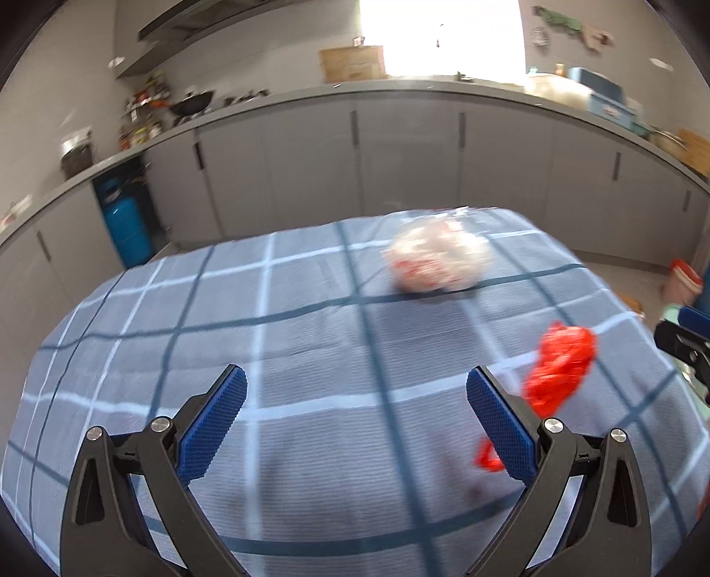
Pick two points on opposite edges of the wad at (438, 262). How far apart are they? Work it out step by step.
True span ~ 7.8 cm
Edge pixels: (428, 214), (445, 291)
Apparent span = sqrt((445 - 428)**2 + (291 - 214)**2) = 79 px
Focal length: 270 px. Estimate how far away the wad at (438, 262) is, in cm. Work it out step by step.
Depth = focal length * true span / apparent span = 270 * 7.8 / 79 = 26.7 cm
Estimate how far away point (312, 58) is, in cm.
115.4
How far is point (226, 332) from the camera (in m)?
0.251
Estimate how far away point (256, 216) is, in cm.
129.2
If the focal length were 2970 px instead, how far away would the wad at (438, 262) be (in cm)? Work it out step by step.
Depth = focal length * true span / apparent span = 2970 * 7.8 / 79 = 293.2 cm
